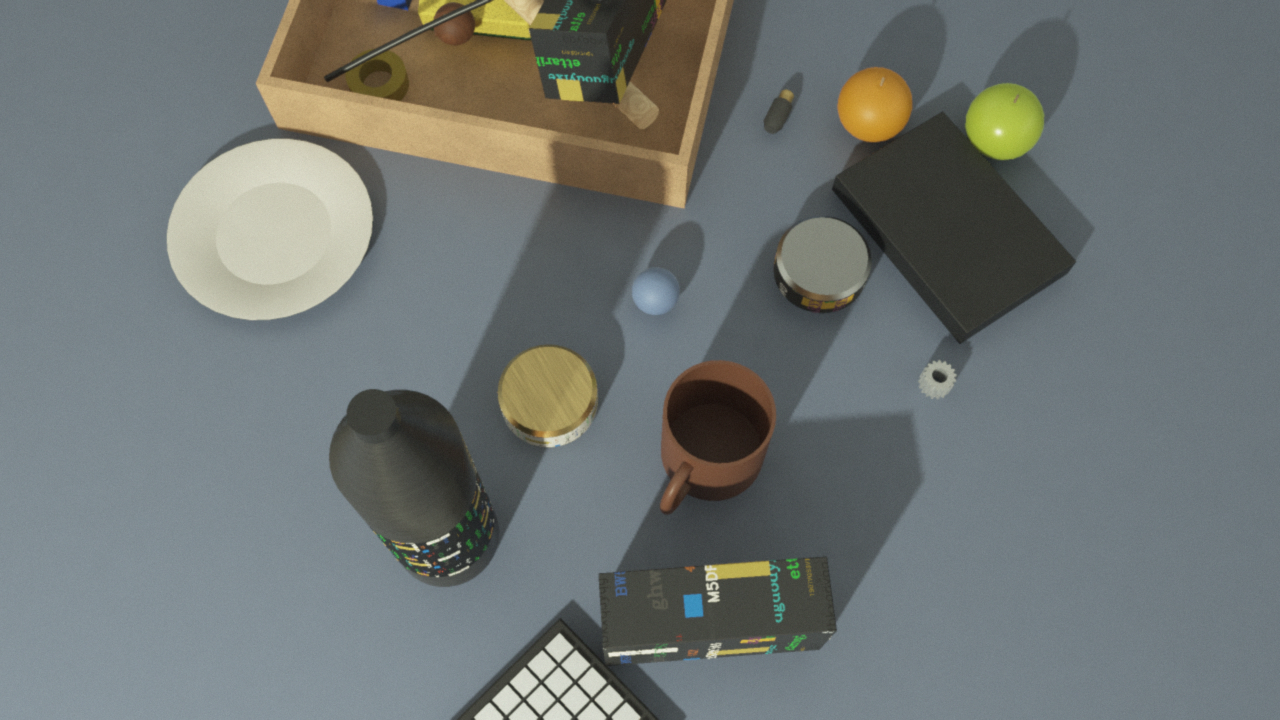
depth to the spot at <385, 516>: 785 mm.
the ball at <655, 291> depth (from camera): 1055 mm.
the box at <952, 226> camera distance: 1095 mm.
the gear at <939, 373> distance from lens: 1060 mm.
the spot at <312, 265> distance from viewpoint: 1105 mm.
